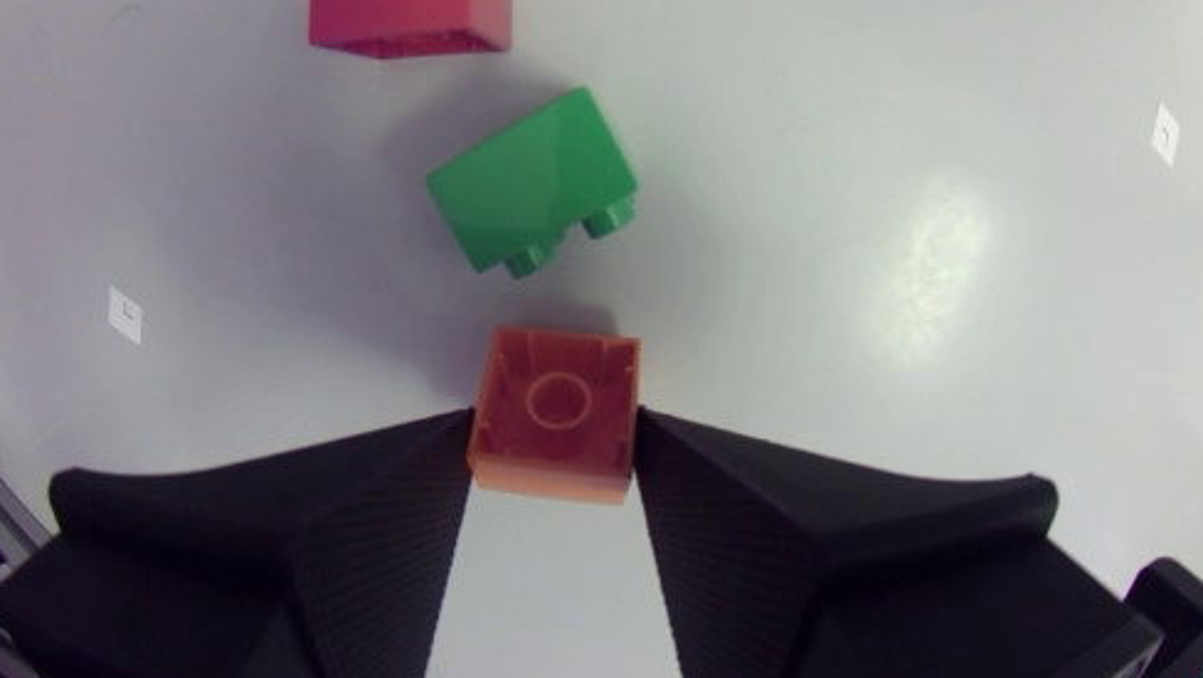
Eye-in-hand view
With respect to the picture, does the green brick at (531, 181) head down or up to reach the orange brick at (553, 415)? down
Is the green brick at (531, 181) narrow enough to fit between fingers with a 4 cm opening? yes
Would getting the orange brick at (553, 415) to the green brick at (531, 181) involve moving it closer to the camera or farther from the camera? closer
